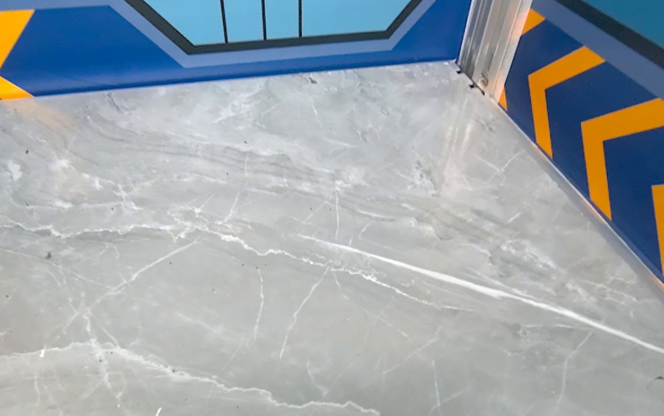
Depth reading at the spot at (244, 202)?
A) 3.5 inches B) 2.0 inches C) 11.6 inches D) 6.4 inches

C

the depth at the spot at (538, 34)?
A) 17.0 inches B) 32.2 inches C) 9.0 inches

A

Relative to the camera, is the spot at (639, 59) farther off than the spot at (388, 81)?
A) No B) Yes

A

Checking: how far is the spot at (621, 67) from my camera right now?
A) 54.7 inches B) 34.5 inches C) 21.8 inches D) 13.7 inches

D

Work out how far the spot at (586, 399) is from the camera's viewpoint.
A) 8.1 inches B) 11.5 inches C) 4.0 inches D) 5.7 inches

A

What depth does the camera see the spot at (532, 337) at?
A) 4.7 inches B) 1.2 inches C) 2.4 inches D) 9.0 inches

D

